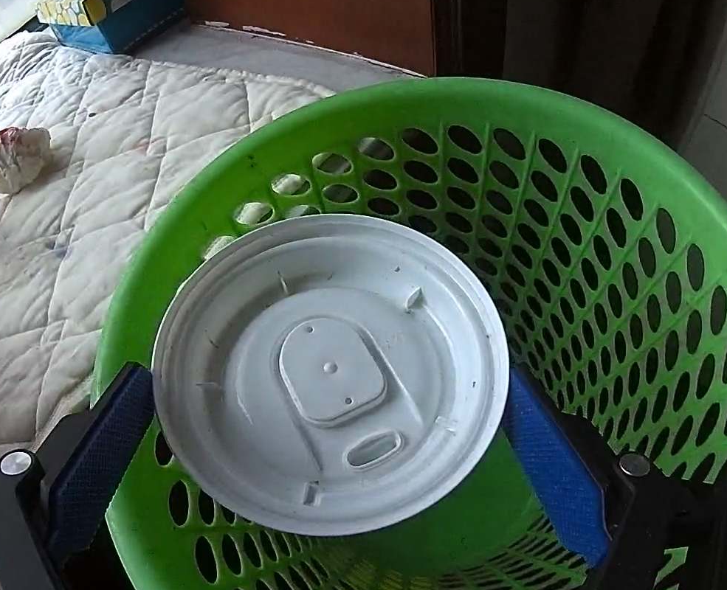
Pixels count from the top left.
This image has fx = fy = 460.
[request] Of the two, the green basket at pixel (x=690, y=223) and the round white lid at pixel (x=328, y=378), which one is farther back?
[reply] The green basket.
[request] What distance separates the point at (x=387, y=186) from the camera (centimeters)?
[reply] Its depth is about 24.4 centimeters.
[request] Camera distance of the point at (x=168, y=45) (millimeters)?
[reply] Around 389 millimeters.
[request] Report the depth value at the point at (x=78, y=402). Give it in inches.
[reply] The camera is 7.7 inches from the point at (x=78, y=402).
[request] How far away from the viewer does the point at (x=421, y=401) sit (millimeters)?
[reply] Maybe 117 millimeters.
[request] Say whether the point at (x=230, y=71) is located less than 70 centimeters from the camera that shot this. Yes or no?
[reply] Yes.
